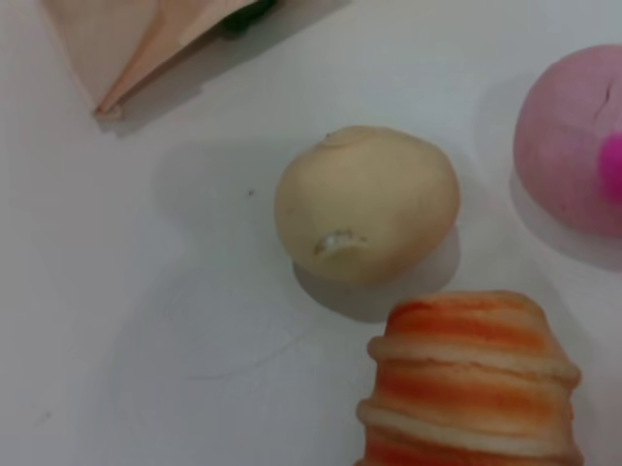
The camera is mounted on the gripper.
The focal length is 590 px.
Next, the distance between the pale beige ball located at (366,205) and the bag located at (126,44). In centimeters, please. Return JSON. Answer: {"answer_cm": 14.1}
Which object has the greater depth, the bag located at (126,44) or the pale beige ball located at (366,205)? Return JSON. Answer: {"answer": "bag"}
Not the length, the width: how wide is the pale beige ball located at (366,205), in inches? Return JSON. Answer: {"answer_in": 2.4}
